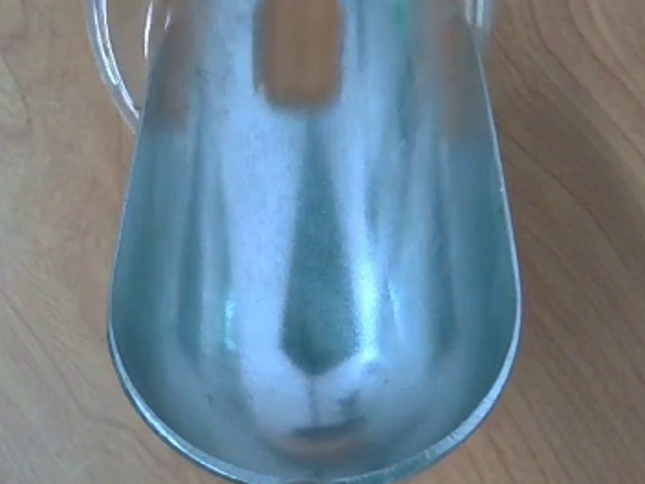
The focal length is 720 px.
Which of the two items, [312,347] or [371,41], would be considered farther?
[371,41]

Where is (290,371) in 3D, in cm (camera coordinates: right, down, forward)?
(-0.5, 1.8, 10.0)

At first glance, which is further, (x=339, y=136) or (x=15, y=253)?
(x=15, y=253)

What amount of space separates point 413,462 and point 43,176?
156 millimetres

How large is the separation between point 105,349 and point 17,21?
9.6 centimetres

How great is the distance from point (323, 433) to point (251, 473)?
1.5 centimetres

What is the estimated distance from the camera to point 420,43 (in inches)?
4.83

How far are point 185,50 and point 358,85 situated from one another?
2.9 centimetres

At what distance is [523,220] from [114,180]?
0.397 ft

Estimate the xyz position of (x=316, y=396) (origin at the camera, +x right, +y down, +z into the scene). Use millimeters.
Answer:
(-1, 22, 99)

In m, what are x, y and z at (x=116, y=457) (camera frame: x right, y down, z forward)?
(-0.062, 0.064, 0.209)

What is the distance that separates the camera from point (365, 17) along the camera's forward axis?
12.5cm

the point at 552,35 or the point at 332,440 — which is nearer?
the point at 332,440

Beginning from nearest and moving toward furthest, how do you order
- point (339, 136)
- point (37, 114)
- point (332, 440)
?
point (332, 440), point (339, 136), point (37, 114)

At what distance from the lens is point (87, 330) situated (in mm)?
207

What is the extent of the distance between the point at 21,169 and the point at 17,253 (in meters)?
0.02

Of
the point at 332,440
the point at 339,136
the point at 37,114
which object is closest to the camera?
the point at 332,440

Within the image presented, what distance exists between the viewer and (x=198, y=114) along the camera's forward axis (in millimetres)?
115

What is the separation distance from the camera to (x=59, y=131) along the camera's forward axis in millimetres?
204

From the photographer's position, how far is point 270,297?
0.10 meters

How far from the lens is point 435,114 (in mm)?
116

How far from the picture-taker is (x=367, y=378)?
3.92 inches

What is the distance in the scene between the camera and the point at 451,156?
0.11 metres
